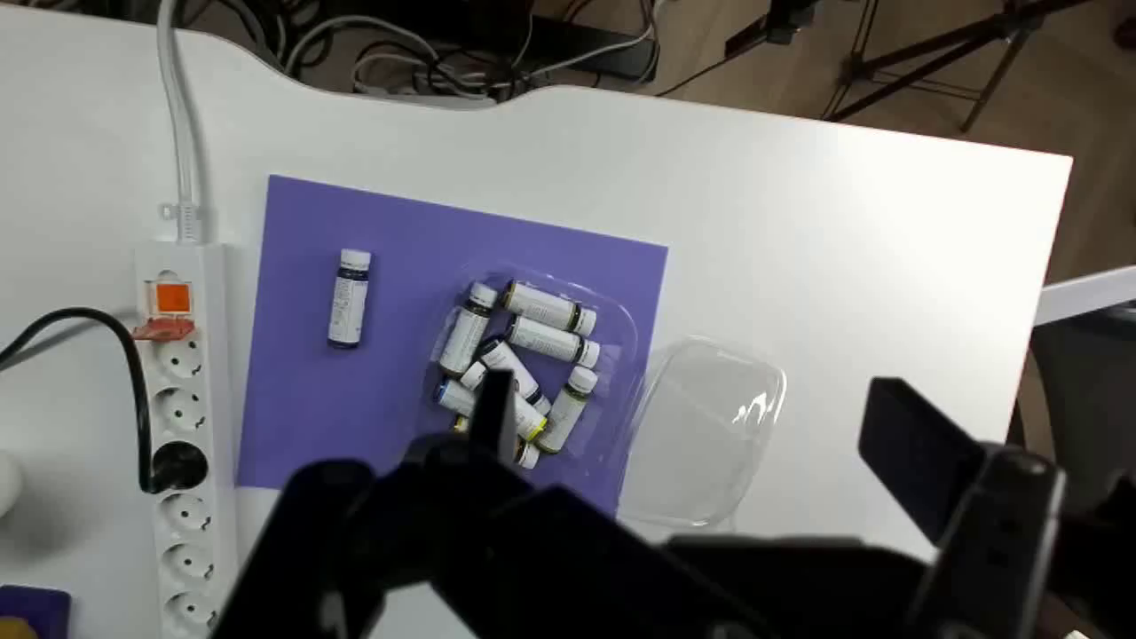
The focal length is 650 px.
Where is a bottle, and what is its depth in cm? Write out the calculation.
Position in the image: (570, 402)
Edges: (543, 451), (588, 370)
Size in the image = √((588 − 543)² + (451 − 370)²) = 93 px
Real size ≈ 7.9 cm
Depth = focal length × real size / size in the image = 650 × 7.9 / 93 = 55.2 cm
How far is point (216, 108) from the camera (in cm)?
49.2
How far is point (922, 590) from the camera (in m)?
0.076
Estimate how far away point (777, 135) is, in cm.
55.2
